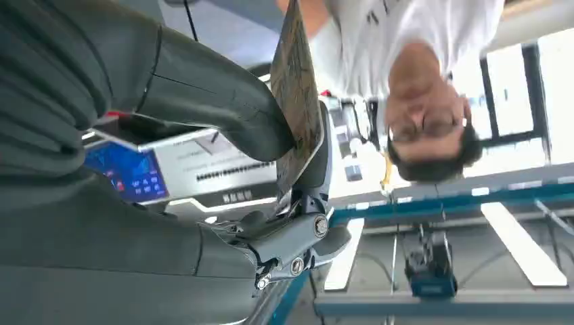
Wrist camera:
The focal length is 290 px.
Operator: What's the range from the camera to the spot at (x=357, y=57)? Answer in a sentence.
Robot: The spot at (x=357, y=57) is at a depth of 68.1 cm.
Operator: What's the distance from my viewpoint to the spot at (x=411, y=39)? Answer in a sentence.
Robot: From the viewpoint of this photo, the spot at (x=411, y=39) is 62.4 cm away.
Operator: Give the 3D distance separating the spot at (x=357, y=57) and the spot at (x=411, y=39). Answer in a sentence.
Robot: The actual distance between the spot at (x=357, y=57) and the spot at (x=411, y=39) is close to 11.9 cm.
